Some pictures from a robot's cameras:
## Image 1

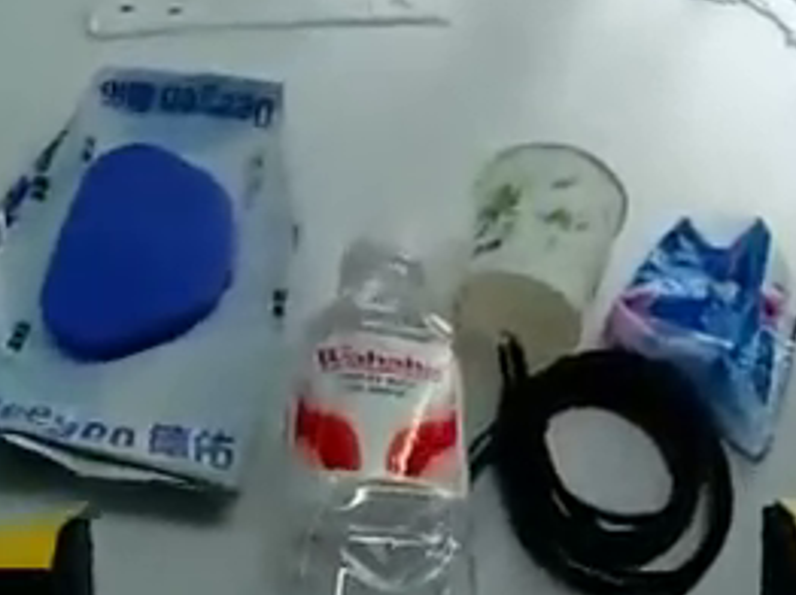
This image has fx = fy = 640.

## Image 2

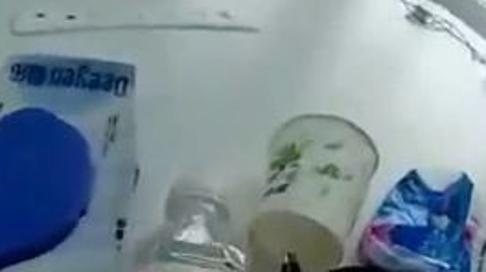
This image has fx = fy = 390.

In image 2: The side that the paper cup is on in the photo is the right.
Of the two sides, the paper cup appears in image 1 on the right.
